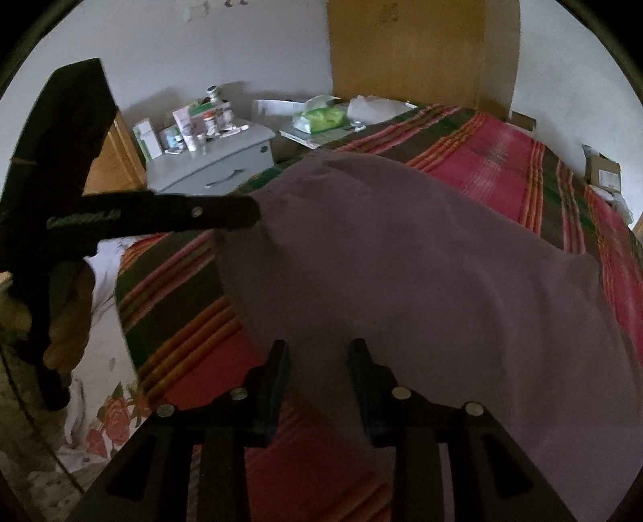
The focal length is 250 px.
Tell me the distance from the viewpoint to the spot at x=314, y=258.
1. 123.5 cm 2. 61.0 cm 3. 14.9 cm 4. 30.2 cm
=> 3
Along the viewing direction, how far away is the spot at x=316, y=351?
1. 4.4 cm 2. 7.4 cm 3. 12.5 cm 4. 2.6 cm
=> 3
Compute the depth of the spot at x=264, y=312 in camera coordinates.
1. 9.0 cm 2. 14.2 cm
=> 2
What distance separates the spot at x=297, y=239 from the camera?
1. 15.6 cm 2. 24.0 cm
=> 1
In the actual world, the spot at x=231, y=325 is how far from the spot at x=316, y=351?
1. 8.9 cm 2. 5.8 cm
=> 2
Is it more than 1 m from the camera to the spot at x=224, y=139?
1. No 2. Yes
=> 1
